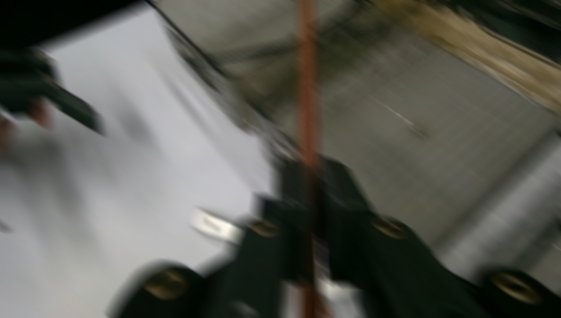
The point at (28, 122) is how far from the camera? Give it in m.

0.324

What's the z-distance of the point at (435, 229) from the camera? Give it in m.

0.221

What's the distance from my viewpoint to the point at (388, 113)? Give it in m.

0.285

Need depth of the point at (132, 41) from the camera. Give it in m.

0.385

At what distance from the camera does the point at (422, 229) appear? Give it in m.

0.222

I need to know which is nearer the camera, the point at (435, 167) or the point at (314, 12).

point at (435, 167)

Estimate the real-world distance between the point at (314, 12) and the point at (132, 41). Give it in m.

0.246

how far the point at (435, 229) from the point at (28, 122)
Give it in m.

0.431

